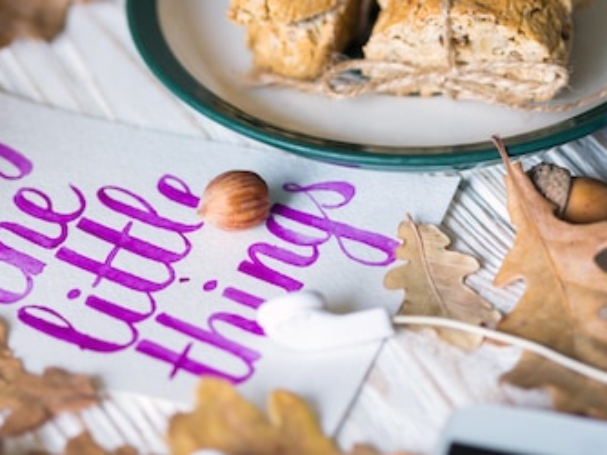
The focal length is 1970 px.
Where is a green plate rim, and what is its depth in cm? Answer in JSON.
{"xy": [349, 150], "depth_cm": 56.4}
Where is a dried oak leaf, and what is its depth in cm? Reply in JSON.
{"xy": [575, 306], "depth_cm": 53.6}
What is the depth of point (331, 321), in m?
0.536
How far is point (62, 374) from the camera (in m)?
0.535
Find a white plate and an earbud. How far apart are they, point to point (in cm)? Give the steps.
White plate: at (400, 124), depth ≈ 59.1 cm
Earbud: at (318, 323), depth ≈ 53.6 cm
Difference in the image plane ≈ 6.2 cm
Depth difference = 59.1 - 53.6 = 5.5 cm
Distance = √(difference in the image plane² + depth difference²) = √(6.2² + 5.5²) = 8.3 cm
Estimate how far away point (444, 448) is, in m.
0.501
